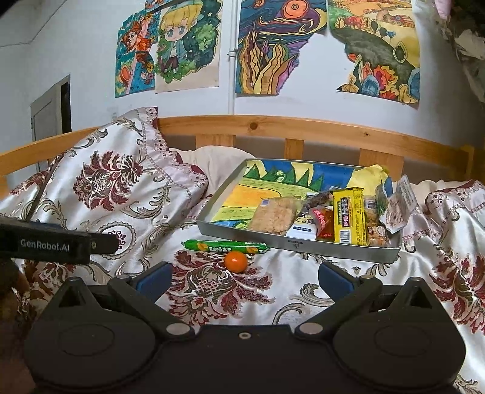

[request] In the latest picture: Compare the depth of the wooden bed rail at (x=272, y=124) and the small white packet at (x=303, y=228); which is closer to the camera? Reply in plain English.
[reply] Comparing the wooden bed rail at (x=272, y=124) and the small white packet at (x=303, y=228), the smaller distance from the camera belongs to the small white packet.
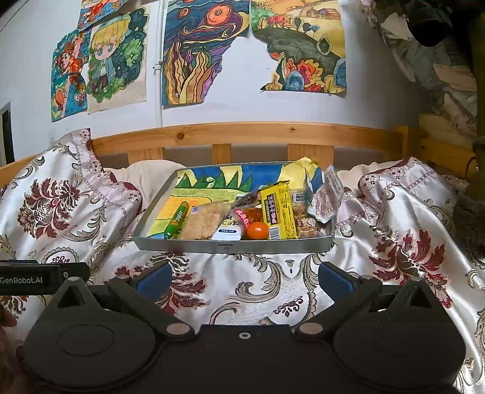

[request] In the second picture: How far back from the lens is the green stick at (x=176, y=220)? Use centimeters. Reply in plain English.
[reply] The green stick at (x=176, y=220) lies at roughly 40.3 centimetres from the camera.
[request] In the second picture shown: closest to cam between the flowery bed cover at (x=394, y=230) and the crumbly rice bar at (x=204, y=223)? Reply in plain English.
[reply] For the flowery bed cover at (x=394, y=230) versus the crumbly rice bar at (x=204, y=223), closer to the camera is the flowery bed cover.
